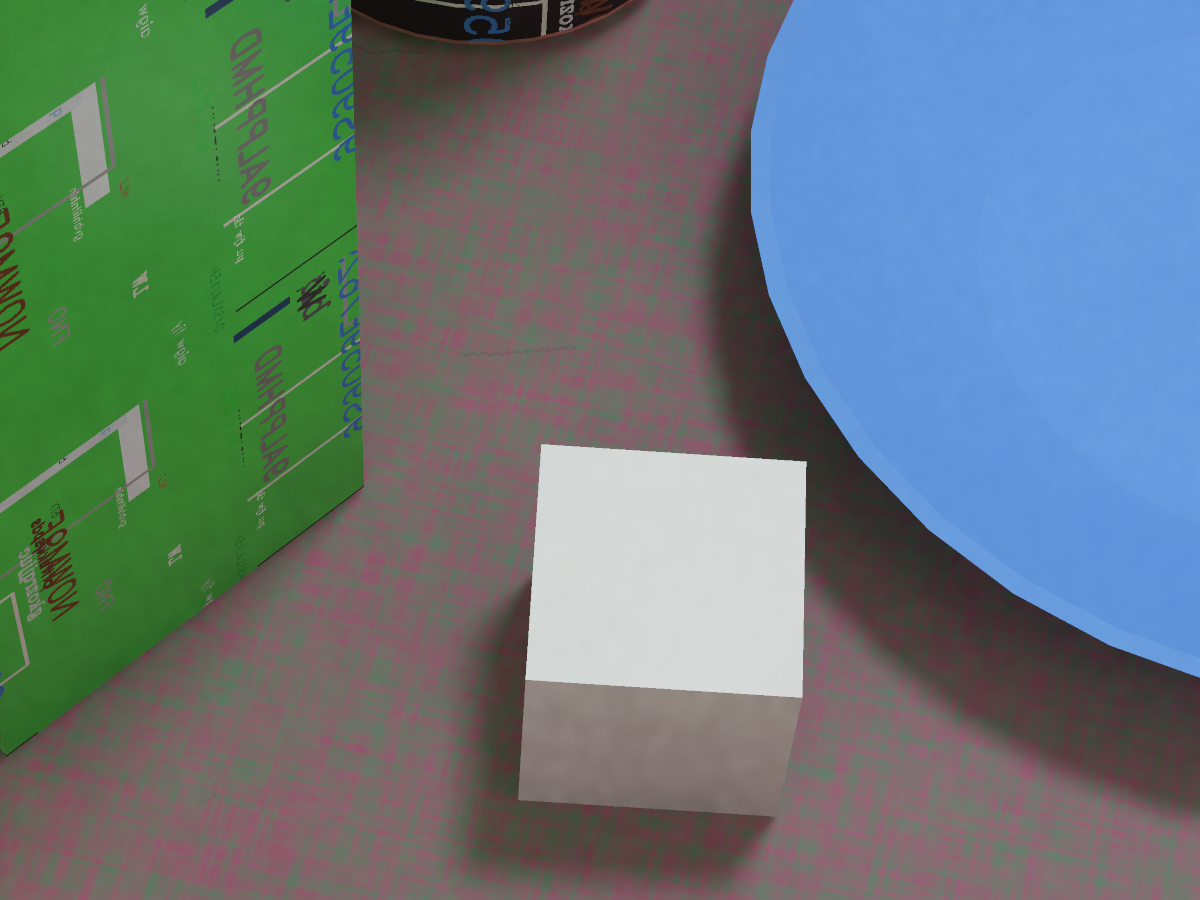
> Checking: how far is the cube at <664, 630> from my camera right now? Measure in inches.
17.1in.
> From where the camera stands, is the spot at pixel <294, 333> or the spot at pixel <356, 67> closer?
The spot at pixel <294, 333>.
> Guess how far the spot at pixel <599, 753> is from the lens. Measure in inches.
17.5in.
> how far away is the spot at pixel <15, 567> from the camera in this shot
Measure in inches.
16.6in.
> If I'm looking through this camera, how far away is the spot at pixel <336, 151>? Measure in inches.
16.2in.
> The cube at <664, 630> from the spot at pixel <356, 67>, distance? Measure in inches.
5.4in.
